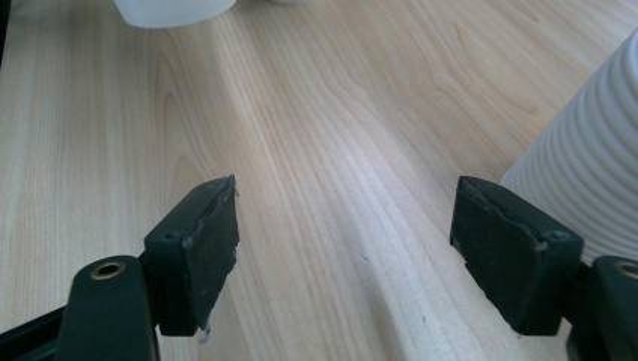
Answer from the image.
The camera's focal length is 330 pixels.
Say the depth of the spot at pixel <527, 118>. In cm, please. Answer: Looks like 20.8 centimeters.
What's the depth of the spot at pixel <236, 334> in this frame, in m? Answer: That's 0.157 meters.
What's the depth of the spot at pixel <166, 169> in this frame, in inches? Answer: I'd say 8.1 inches.
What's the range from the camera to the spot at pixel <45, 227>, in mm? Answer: It's roughly 191 millimeters from the lens.
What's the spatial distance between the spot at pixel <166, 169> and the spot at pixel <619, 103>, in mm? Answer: Close to 217 millimeters.
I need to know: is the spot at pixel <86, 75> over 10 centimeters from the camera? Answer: Yes
